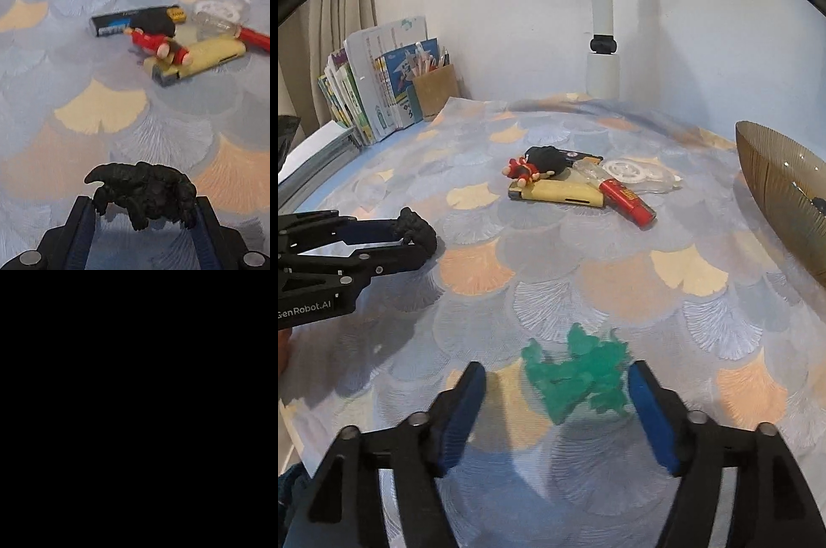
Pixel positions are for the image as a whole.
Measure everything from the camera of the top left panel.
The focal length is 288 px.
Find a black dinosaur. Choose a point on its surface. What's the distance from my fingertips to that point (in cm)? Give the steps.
Where the fingertips would meet: pixel (138, 205), depth ≈ 13.1 cm
Black dinosaur: pixel (143, 188), depth ≈ 10.9 cm
Ahead = object depth − fingertip depth = 10.9 − 13.1 = -2.2 cm
Right of the fingertips ≈ 0.2 cm
Down from the fingertips ≈ -1.3 cm
Total distance = √(ahead² + right² + down²) = √((-2.2)² + 0.2² + (-1.3)²) = 2.6 cm
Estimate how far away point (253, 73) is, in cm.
19.6
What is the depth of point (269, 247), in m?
0.117
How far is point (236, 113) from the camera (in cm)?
17.0
